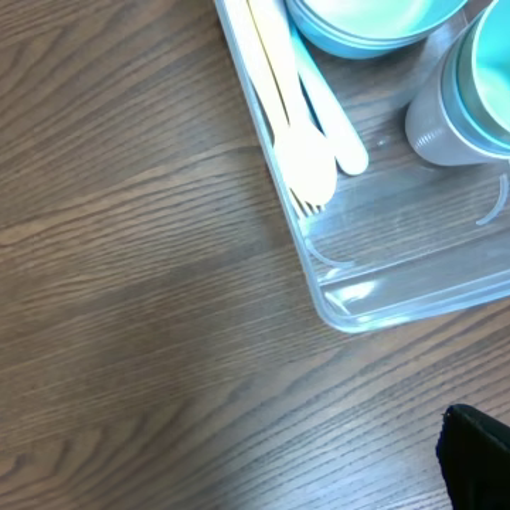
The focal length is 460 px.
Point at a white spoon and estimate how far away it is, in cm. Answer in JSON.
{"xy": [346, 142], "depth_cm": 31.0}
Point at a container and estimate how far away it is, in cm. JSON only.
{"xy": [434, 240], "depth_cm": 32.3}
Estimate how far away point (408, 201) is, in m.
0.322
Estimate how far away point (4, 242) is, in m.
0.334
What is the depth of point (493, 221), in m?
0.320
